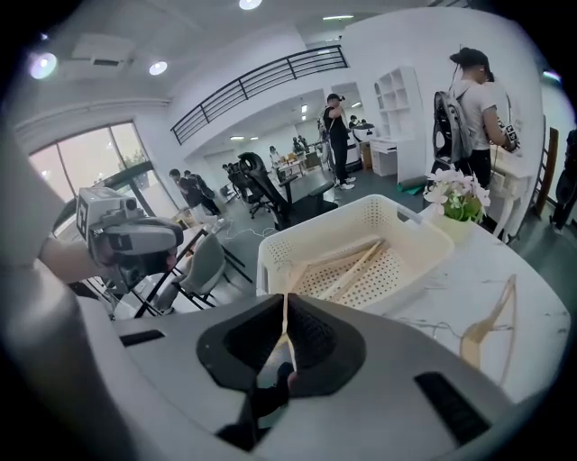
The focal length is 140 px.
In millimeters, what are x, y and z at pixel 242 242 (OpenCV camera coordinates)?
(-760, 236, 2213)

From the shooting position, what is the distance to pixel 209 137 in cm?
366.8

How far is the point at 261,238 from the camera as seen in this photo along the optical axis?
2.123 metres

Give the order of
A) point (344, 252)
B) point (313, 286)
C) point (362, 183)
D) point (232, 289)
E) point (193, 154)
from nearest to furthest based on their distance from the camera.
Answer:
point (313, 286), point (344, 252), point (232, 289), point (362, 183), point (193, 154)

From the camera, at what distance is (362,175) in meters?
2.718

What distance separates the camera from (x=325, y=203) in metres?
1.264

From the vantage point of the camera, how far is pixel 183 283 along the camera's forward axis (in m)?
0.767

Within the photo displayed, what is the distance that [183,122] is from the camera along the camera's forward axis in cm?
329.7

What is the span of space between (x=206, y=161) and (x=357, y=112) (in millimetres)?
5733

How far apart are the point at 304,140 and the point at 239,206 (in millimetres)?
3270

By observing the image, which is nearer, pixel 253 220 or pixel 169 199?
pixel 253 220

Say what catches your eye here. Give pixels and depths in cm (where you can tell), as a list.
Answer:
- loose hanger (491, 323)
- basket (297, 248): 40.0 cm

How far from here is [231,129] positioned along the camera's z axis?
3.660m

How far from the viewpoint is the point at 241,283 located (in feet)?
4.868

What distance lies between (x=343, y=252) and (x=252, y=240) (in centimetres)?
189.3

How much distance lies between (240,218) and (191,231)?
1908 mm

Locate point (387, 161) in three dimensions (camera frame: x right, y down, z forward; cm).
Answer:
(195.4, -131.5, 215.2)

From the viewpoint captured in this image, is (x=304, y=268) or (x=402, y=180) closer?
(x=304, y=268)
